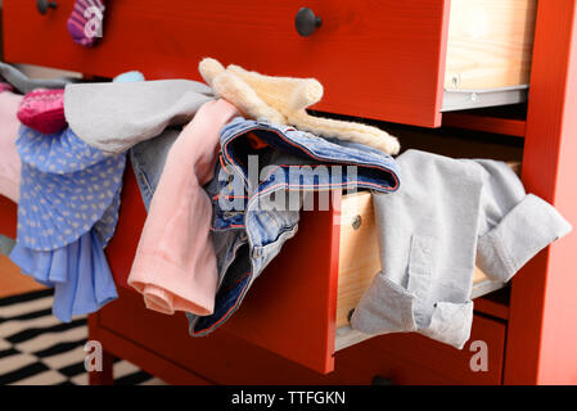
<question>Compute the depth of the grey cuff near 402,312 in camera coordinates. [m] A rough figure will do. Just the number.</question>
<answer>1.3</answer>
<question>So how far away from us is the grey sleeve near 130,109 in this picture (m)? A rough figure will do. Just the number.</question>
<answer>1.3</answer>
